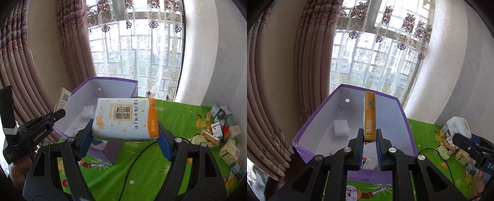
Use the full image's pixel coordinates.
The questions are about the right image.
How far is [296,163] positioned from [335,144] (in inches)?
27.68

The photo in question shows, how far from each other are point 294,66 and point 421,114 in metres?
1.062

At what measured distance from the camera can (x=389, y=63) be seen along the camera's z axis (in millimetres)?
666

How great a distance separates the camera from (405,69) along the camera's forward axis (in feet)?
2.235

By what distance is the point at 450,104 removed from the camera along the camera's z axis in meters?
0.421

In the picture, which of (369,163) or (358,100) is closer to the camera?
(369,163)

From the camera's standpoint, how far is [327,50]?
47.7cm

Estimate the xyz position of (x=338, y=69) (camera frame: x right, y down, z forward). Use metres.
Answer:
(-0.247, -0.303, 0.710)

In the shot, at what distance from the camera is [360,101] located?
39.9cm

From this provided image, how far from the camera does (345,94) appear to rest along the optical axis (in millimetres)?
386

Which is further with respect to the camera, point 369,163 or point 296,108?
point 296,108

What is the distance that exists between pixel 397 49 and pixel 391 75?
22.3 cm

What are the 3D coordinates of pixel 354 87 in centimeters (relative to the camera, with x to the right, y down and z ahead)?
(-5.9, -7.7, 37.8)

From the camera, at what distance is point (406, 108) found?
3.264 ft

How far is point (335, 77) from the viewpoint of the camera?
2.503ft

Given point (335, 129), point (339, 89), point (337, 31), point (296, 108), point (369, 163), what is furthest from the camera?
point (296, 108)

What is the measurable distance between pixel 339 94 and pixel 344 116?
0.091 meters
